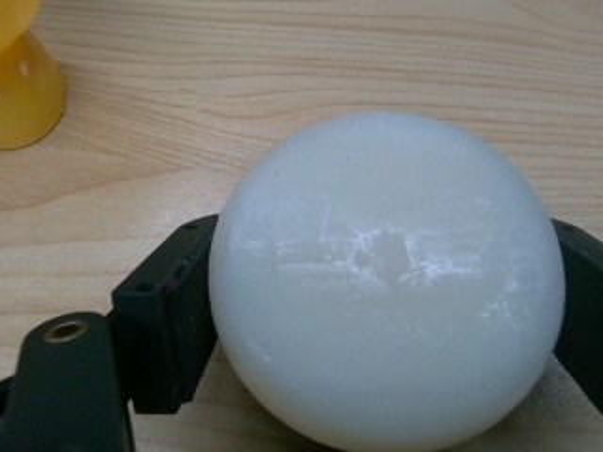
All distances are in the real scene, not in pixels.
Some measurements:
The spot at pixel column 383, row 274 and the spot at pixel column 317, row 198 sit about 16mm from each other.
Between the spot at pixel column 323, row 170 and the spot at pixel column 204, row 32, the one that lies farther from the camera is the spot at pixel column 204, row 32.
Of the spot at pixel column 383, row 274 and the spot at pixel column 31, row 251, the one with the larger depth is the spot at pixel column 31, row 251.
The spot at pixel column 315, row 106 lies at roughly 135mm from the camera.
From the lens, the spot at pixel column 149, row 358 is about 67mm away.
From the viewpoint of this photo, the spot at pixel column 317, row 198 is 67mm away.
The straight-line distance between the spot at pixel column 323, row 170 and the spot at pixel column 315, row 106 is 71mm.
